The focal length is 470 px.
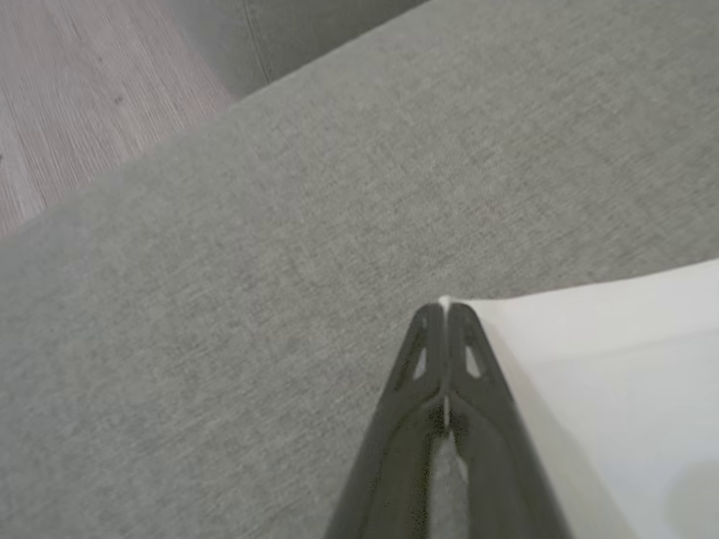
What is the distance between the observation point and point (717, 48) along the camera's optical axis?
4.56 inches

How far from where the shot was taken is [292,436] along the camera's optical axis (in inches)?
4.23

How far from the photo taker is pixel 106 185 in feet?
0.525

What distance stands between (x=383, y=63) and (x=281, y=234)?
0.218 ft

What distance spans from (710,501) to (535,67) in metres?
0.120

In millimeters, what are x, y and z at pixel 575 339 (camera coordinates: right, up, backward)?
(49, -16, -100)

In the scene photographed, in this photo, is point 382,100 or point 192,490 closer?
point 192,490

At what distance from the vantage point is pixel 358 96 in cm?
14.6

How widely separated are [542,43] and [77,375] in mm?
158

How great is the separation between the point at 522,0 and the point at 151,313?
14.7cm

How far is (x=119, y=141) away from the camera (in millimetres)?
600

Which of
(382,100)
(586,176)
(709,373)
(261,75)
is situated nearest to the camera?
(709,373)

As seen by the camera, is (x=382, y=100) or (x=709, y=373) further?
(x=382, y=100)

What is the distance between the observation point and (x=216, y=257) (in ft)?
0.432

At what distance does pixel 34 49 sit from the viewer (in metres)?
0.666

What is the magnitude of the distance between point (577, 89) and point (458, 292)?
6.9cm

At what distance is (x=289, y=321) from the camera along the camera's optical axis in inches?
4.62

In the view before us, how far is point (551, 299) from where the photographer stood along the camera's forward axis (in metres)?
0.103

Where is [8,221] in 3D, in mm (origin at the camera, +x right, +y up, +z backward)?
(-398, 54, -594)

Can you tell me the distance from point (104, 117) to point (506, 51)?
603 millimetres

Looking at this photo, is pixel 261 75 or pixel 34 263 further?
pixel 261 75

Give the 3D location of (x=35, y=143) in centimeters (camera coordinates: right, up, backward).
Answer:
(-38.6, 15.2, -62.2)

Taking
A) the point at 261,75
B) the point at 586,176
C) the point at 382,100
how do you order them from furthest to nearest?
1. the point at 261,75
2. the point at 382,100
3. the point at 586,176
